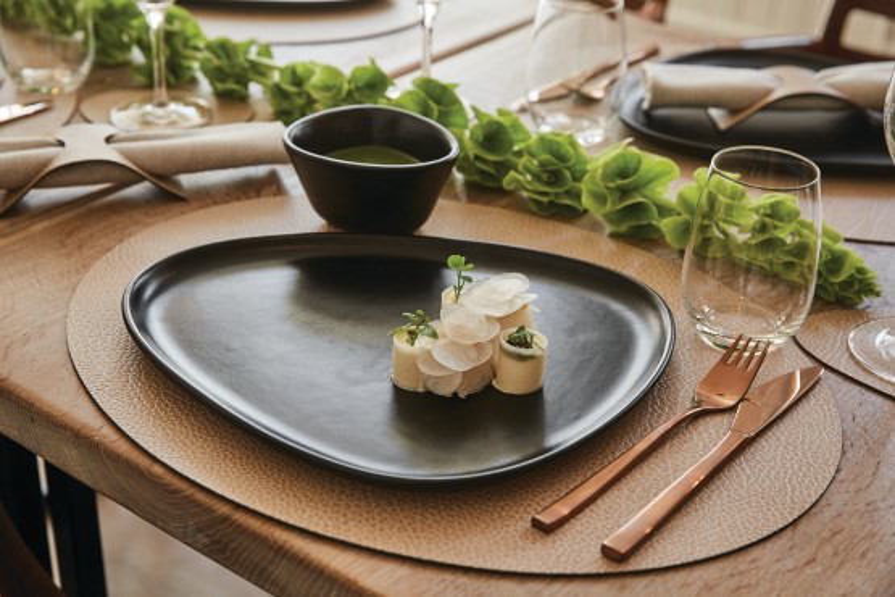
4 inches: is the wine glass at 753,246 wider than that? Return a boolean.
=> False
how wide is the black ceramic bowl, more than 3 inches? Return a boolean.
=> True
What's the distance to the copper fork at 703,402 from the camera position? Use inches. No need to be exact. Digits only.
=> 41
What is the maximum extent of the wine glass at 753,246? Use inches. No need to be exact. Digits only.
=> 5
Is the black ceramic bowl or is the textured leather placemat at 468,507 the farther one from the camera?
=> black ceramic bowl
Need to know how long the textured leather placemat at 468,507 is before moving on. Use inches. No need to be exact. Digits only.
=> 16
